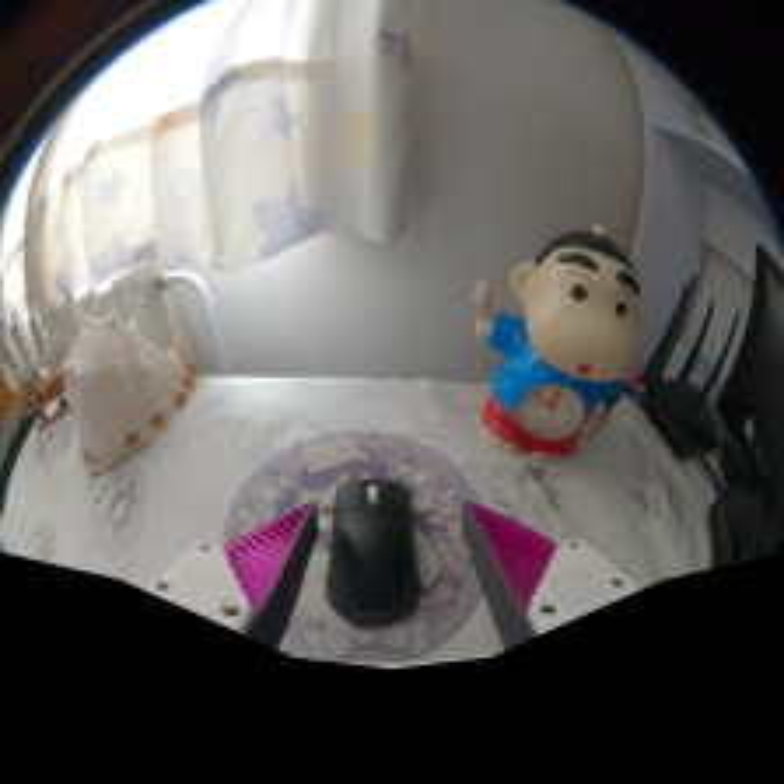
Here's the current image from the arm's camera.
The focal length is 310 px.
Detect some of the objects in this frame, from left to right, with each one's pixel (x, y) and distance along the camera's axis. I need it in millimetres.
1. white pipe: [162, 278], 433 mm
2. round purple mouse pad: [309, 470], 270 mm
3. black computer mouse: [372, 579], 176 mm
4. cartoon boy figurine clock: [561, 369], 207 mm

